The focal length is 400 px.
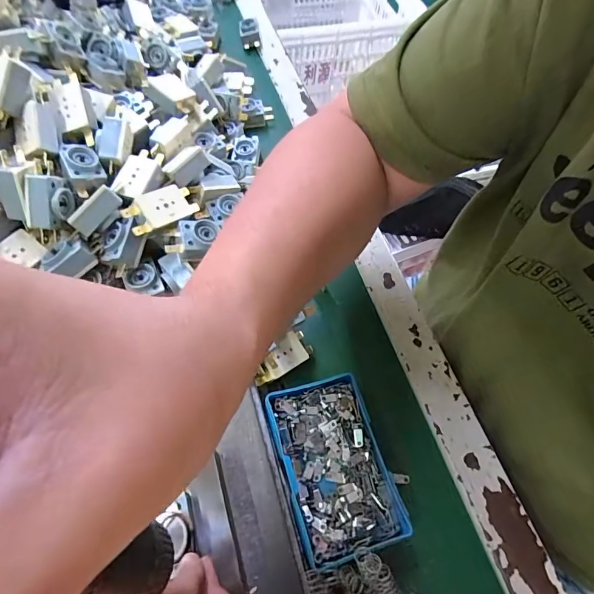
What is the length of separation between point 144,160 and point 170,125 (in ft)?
0.184

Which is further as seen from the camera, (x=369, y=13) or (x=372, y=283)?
(x=369, y=13)

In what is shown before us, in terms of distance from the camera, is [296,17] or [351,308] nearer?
[351,308]

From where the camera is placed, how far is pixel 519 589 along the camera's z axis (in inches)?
10.36

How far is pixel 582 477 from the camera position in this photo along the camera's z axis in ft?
0.924

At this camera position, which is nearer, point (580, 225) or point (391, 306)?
point (580, 225)

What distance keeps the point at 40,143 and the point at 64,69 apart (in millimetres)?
118

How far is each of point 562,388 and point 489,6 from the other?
24.2 centimetres

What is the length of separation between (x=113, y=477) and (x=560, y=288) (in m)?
0.278

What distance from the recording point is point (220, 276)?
0.467 ft

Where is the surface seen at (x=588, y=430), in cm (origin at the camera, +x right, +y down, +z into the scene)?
(19.8, 9.1, 27.1)

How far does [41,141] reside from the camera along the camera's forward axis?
0.296 metres

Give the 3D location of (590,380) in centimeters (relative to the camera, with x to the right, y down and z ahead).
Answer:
(19.3, 5.5, 26.1)

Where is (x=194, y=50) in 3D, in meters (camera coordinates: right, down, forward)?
(-0.120, -0.287, 0.462)

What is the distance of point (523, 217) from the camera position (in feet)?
0.866

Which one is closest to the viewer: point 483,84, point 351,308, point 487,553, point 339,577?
point 483,84

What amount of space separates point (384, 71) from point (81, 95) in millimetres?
241

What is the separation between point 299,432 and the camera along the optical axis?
29.9 centimetres

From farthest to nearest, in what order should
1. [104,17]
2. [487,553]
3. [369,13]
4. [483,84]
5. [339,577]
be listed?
1. [369,13]
2. [104,17]
3. [487,553]
4. [339,577]
5. [483,84]

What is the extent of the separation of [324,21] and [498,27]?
4.035 feet

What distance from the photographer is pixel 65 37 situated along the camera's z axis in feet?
1.173

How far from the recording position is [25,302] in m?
0.073

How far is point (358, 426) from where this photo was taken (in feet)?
0.977
